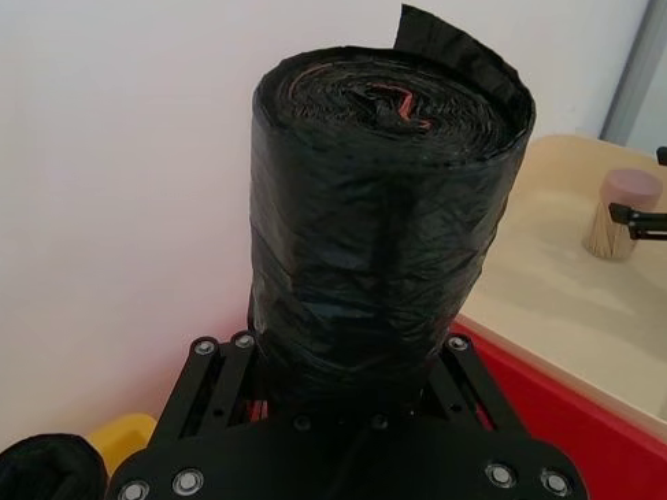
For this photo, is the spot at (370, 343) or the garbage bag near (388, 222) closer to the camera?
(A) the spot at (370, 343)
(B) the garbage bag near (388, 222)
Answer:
(B)
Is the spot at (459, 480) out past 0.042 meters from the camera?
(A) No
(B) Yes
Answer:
(B)
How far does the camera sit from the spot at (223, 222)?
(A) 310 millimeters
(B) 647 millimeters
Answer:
(A)
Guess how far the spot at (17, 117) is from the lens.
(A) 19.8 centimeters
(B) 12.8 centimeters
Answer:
(A)
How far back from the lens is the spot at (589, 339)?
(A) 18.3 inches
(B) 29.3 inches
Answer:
(A)
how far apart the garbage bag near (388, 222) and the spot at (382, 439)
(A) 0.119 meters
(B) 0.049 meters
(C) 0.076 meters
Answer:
(B)
